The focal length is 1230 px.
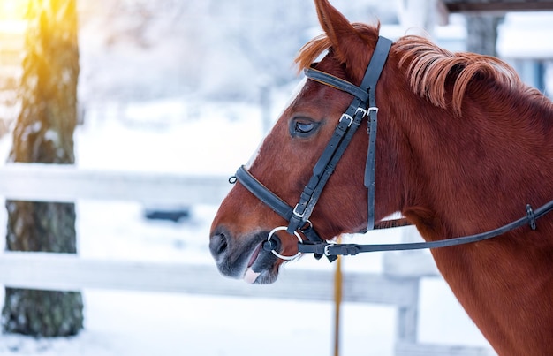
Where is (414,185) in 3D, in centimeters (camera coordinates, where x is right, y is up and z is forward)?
(45, -2, 403)

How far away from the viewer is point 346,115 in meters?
3.93

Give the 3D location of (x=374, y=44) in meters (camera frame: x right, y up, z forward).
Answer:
(0.32, 0.44, 4.04)

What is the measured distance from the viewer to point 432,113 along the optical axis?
3930 mm

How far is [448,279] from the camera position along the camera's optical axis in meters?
4.17

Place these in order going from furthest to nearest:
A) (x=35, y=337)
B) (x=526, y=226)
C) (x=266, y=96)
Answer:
(x=266, y=96) > (x=35, y=337) > (x=526, y=226)

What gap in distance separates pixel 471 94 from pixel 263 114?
23450 mm

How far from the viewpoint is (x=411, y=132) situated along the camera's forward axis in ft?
13.0

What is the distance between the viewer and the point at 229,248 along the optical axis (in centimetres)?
409

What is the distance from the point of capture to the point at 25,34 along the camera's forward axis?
10172 mm

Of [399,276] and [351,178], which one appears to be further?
[399,276]

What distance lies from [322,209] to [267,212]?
0.18 metres

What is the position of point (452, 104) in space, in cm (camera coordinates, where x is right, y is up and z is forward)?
(55, 23, 386)

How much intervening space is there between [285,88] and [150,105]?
5.03m

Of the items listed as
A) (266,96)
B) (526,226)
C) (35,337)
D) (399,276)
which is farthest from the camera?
(266,96)

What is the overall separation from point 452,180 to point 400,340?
359cm

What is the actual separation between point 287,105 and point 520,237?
2.90 feet

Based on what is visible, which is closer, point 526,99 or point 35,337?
point 526,99

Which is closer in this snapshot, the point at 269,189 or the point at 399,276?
the point at 269,189

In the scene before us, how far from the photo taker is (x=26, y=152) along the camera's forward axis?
10.1 meters

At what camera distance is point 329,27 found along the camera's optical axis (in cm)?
392

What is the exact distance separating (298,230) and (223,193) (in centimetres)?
370

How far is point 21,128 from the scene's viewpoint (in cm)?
1009
